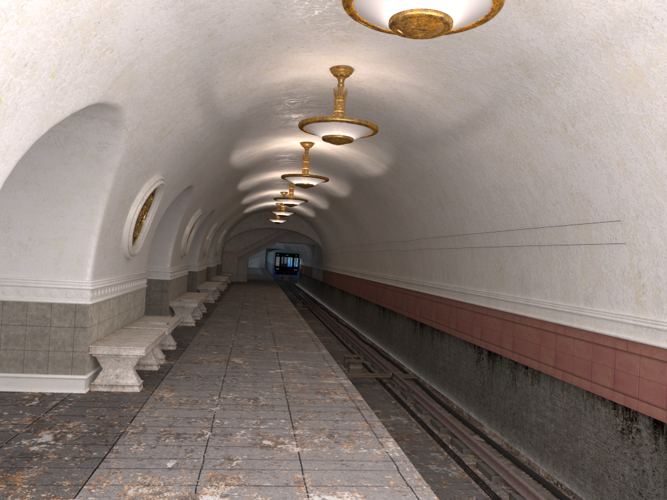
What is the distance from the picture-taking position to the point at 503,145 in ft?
23.8

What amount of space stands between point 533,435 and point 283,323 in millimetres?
7111

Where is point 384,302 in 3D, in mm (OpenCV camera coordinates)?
(1489, 1527, 16818)

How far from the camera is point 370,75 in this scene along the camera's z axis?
738cm

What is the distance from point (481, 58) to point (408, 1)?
2.79 meters

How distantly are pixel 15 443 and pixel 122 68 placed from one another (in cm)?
311

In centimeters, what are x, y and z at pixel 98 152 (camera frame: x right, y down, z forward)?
(-238, -99, 586)

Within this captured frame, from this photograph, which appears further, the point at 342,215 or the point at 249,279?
the point at 249,279

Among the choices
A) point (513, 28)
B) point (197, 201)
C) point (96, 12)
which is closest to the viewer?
point (96, 12)

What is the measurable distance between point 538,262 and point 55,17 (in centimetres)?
635

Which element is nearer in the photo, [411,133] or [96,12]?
[96,12]

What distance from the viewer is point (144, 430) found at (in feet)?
16.9

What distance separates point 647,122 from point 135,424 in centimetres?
524

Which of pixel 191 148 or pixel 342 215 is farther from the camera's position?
pixel 342 215

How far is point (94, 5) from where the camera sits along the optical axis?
11.5 feet

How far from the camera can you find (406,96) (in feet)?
25.6

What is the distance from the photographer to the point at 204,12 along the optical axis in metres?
4.66

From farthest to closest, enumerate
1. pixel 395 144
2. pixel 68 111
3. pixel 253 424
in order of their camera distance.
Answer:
pixel 395 144 → pixel 253 424 → pixel 68 111

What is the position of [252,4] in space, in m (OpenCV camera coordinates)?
(-0.69, -2.10, 4.93)

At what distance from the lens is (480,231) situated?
9437mm

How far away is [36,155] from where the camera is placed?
587 cm

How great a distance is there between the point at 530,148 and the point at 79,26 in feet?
16.5

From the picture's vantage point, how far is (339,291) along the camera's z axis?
26.5 metres
